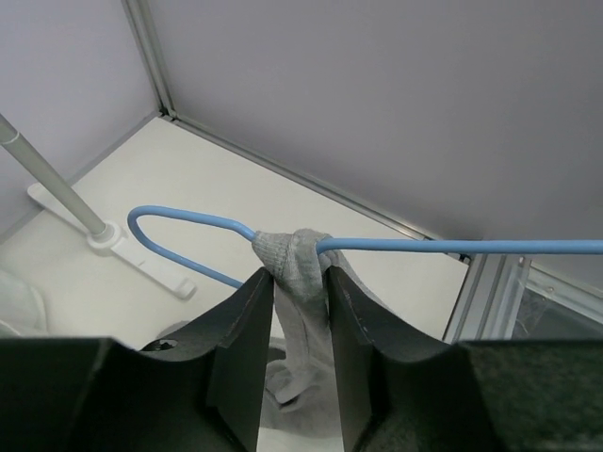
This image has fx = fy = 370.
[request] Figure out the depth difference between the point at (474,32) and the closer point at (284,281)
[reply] 287 millimeters
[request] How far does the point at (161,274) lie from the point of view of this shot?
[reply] 586 millimeters
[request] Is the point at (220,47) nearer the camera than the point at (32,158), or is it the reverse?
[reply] The point at (32,158)
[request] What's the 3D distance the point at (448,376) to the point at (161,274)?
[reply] 603 millimeters
